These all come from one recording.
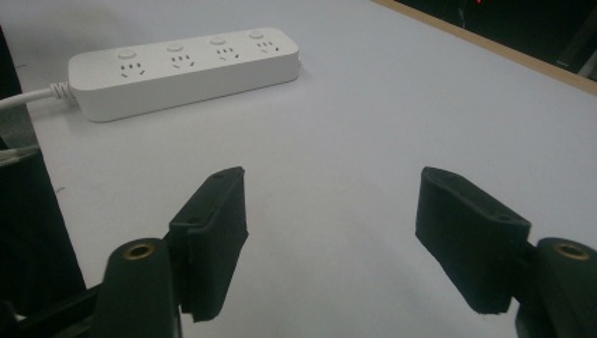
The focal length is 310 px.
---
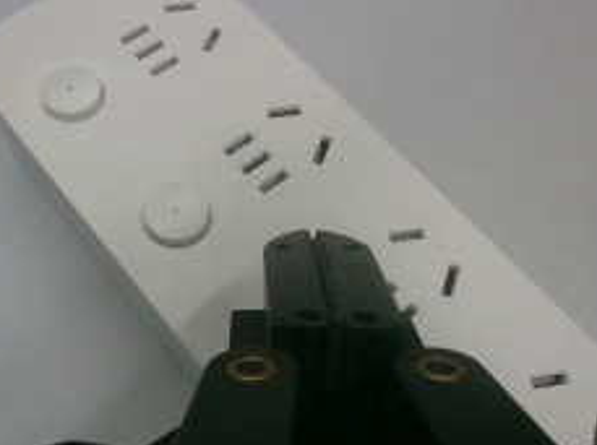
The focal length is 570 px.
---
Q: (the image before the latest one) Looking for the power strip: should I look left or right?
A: Left.
